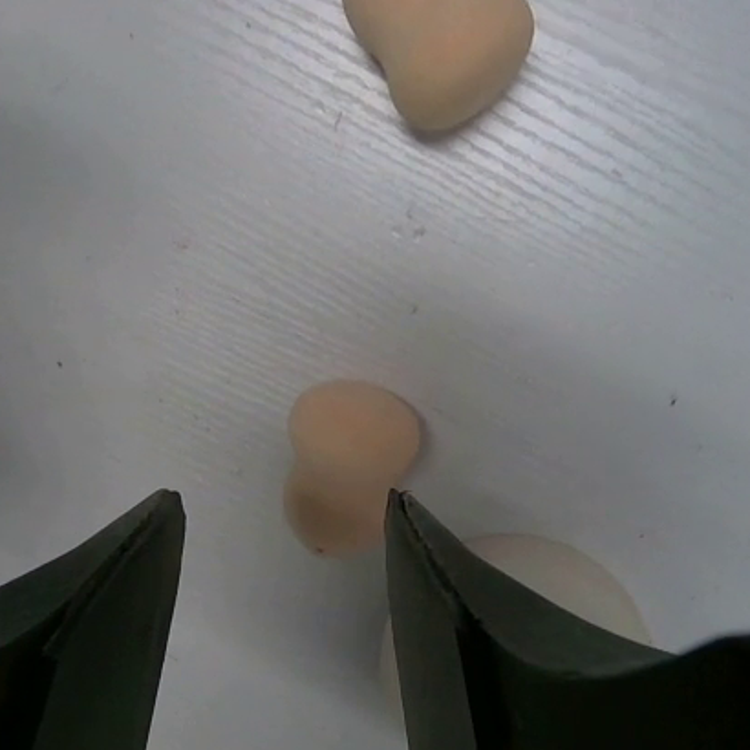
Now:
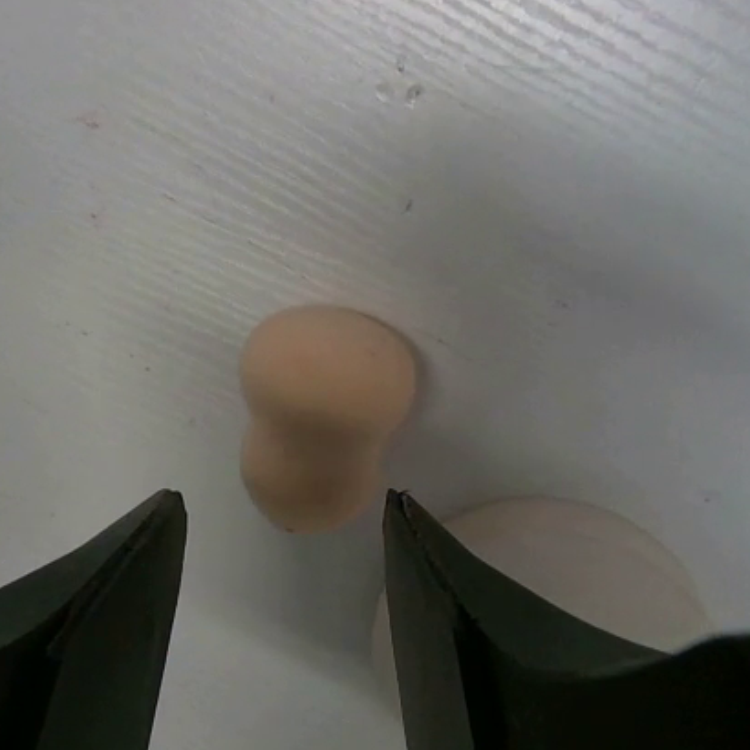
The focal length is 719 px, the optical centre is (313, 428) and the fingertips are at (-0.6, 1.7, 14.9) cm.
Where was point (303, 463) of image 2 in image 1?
[331, 497]
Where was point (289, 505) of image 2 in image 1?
[320, 531]
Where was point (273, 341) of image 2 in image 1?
[311, 404]
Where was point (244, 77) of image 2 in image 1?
[297, 218]
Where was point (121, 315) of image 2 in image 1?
[191, 387]
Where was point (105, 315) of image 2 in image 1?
[178, 387]
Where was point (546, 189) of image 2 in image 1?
[511, 300]
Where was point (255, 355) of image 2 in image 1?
[296, 416]
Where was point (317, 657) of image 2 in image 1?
[332, 674]
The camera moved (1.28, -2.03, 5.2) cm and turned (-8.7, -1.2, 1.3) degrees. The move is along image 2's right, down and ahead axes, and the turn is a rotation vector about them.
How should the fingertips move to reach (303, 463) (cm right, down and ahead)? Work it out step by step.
Match in image 1: (331, 497)
Lens distortion: small
Without the rotation = (331, 497) rotated by (8.7, 1.2, -1.3) degrees = (346, 387)
Parallax in y = 387 - 463 = -76 px
Pixels from centre = 387 - 428 = -41 px
Depth = (focal length × move down - pixels from centre × move ahead) / parallax = (719 × (-2.03) - (-41) × 5.2) / (-76) = (-1459.57 - (-213.2)) / (-76) = -1246.37 / (-76) = 16.4 cm
Right of the camera = (x - centre x) × depth / focal length = (303 - 313) × 16.4 / 719 = -0.2 cm
Down from the camera = (y - centre y) × depth / focal length = (463 - 428) × 16.4 / 719 = 0.8 cm
Offset = (right, down, depth) - fingertips = (-0.2, 0.8, 16.4) - (-0.6, 1.7, 14.9) = (0.4, -0.9, 1.5) cm
Is that point where the fingertips would close? no
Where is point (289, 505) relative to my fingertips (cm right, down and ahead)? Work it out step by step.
Match in image 1: (320, 531)
Lens distortion: small
Without the rotation = (320, 531) rotated by (8.7, 1.2, -1.3) degrees = (336, 421)
Parallax in y = 421 - 505 = -84 px
Pixels from centre = 421 - 428 = -7 px
Depth = (focal length × move down - pixels from centre × move ahead) / parallax = (719 × (-2.03) - (-7) × 5.2) / (-84) = (-1459.57 - (-36.4)) / (-84) = -1423.17 / (-84) = 16.9 cm
Right of the camera = (x - centre x) × depth / focal length = (289 - 313) × 16.9 / 719 = -0.6 cm
Down from the camera = (y - centre y) × depth / focal length = (505 - 428) × 16.9 / 719 = 1.8 cm
Offset = (right, down, depth) - fingertips = (-0.6, 1.8, 16.9) - (-0.6, 1.7, 14.9) = (0.0, 0.1, 2.0) cm
Is that point where the fingertips would close? maybe
